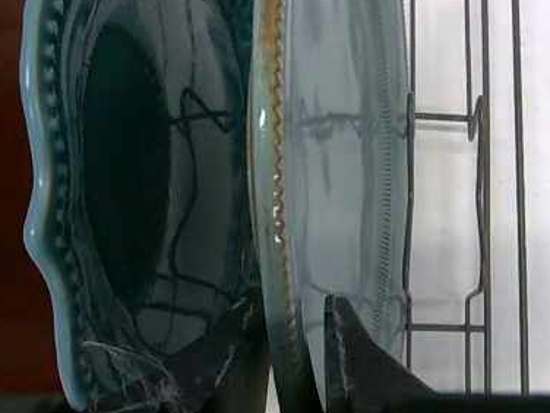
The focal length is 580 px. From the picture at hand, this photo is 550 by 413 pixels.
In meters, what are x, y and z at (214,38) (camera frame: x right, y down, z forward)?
(-0.022, -0.063, 0.222)

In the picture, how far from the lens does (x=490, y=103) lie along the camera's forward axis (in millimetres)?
323

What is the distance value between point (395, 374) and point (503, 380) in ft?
0.783

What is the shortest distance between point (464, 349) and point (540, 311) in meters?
0.048

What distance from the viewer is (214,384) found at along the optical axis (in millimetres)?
85

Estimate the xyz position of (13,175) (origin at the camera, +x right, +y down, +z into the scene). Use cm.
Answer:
(-8.2, -1.0, 18.8)

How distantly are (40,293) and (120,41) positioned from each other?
0.287ft

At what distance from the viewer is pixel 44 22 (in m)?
0.109

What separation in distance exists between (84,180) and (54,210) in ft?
0.071

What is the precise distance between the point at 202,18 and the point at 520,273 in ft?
0.691

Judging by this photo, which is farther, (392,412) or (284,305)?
(284,305)

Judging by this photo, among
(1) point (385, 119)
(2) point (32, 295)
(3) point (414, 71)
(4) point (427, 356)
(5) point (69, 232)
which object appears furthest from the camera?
(3) point (414, 71)

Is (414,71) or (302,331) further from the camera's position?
(414,71)

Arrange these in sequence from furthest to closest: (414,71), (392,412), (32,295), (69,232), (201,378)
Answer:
1. (414,71)
2. (32,295)
3. (69,232)
4. (201,378)
5. (392,412)

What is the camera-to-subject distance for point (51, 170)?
0.362 feet

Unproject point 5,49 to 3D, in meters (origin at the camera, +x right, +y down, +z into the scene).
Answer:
(-0.083, -0.048, 0.186)

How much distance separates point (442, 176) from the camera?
31.3 cm

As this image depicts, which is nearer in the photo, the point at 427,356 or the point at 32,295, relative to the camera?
the point at 32,295

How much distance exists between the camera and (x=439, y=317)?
29.8 centimetres

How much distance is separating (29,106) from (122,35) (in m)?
0.060

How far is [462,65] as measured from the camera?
326mm

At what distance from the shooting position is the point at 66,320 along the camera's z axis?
0.381 feet

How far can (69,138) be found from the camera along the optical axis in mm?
117
